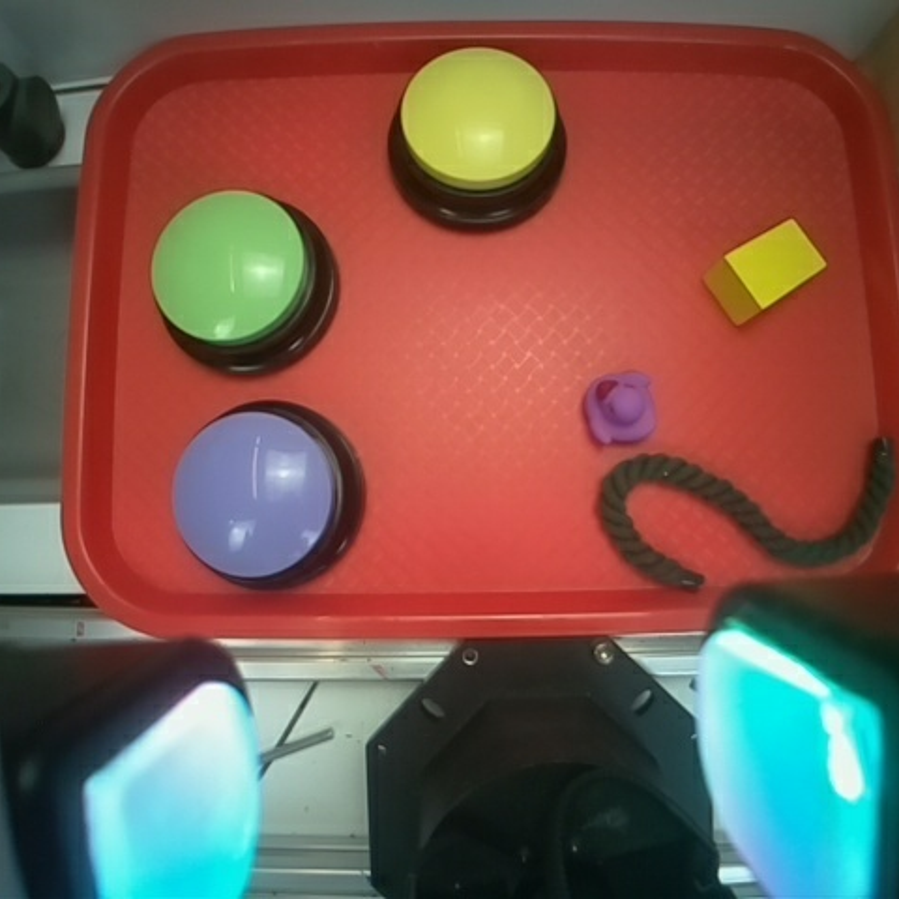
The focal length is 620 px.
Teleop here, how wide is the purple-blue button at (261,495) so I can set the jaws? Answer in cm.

7 centimetres

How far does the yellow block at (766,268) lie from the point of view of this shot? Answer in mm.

288 millimetres

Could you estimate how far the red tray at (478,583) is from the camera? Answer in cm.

29 centimetres

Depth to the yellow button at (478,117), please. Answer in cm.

28 centimetres

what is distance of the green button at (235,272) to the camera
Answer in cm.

27 centimetres

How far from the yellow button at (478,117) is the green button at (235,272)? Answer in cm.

13 centimetres

